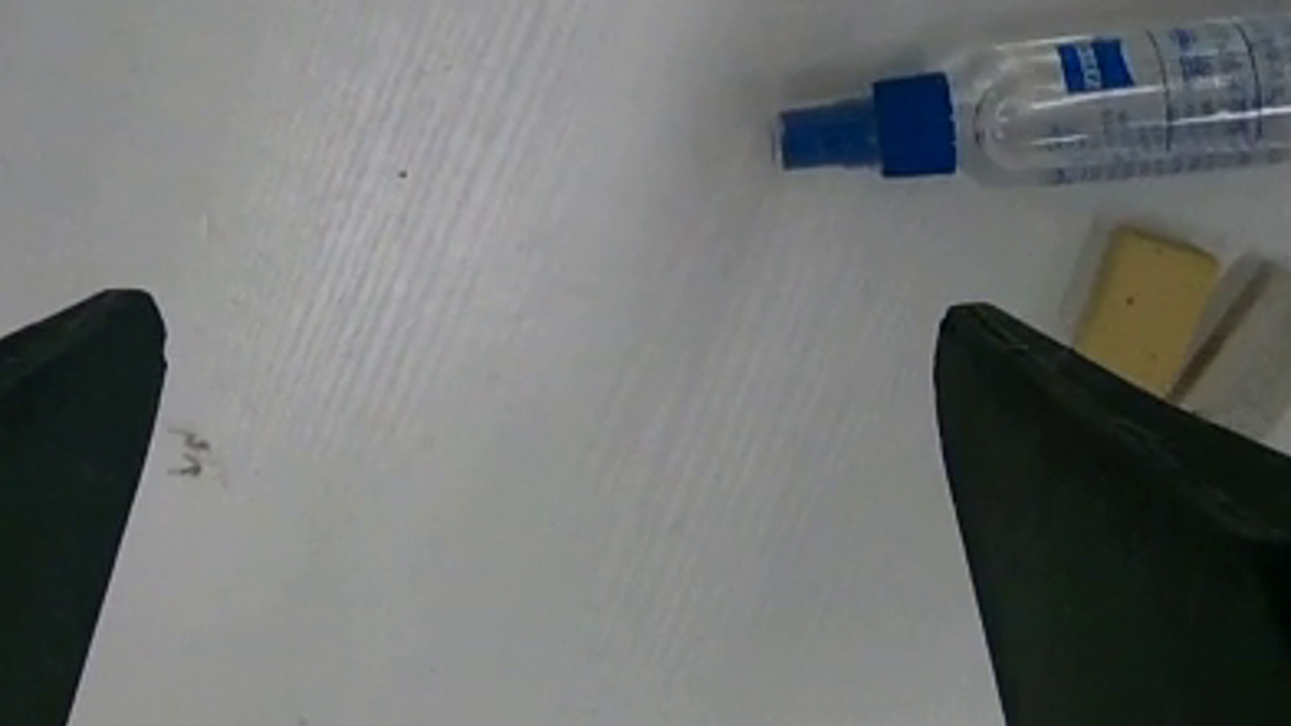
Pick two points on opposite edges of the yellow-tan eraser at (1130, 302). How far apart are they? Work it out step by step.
Real size ~ 2.4 cm
Endpoints: (1091, 288), (1196, 327)
Size in the image = sqrt((1196 - 1091)**2 + (327 - 288)**2) = 112 px
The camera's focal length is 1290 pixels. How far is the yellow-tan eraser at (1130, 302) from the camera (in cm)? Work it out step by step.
Depth = focal length * real size / size in the image = 1290 * 2.4 / 112 = 27.6 cm
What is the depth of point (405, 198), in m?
0.322
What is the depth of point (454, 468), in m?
0.334
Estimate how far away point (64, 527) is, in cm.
12.4
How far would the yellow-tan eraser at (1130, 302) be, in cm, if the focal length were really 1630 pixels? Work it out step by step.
Depth = focal length * real size / size in the image = 1630 * 2.4 / 112 = 34.9 cm
